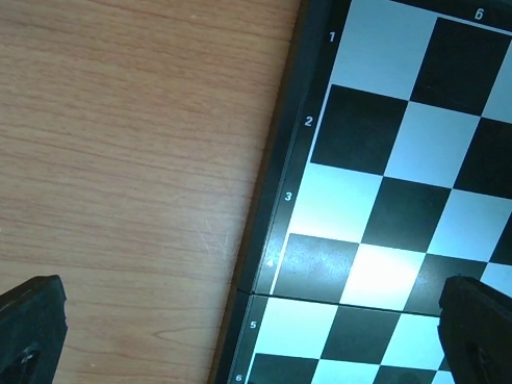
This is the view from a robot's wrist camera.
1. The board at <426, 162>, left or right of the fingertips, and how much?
2.8 inches right
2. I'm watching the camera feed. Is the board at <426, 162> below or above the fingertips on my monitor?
above
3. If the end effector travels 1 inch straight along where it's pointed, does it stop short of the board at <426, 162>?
yep
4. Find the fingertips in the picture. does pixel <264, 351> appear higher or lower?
lower
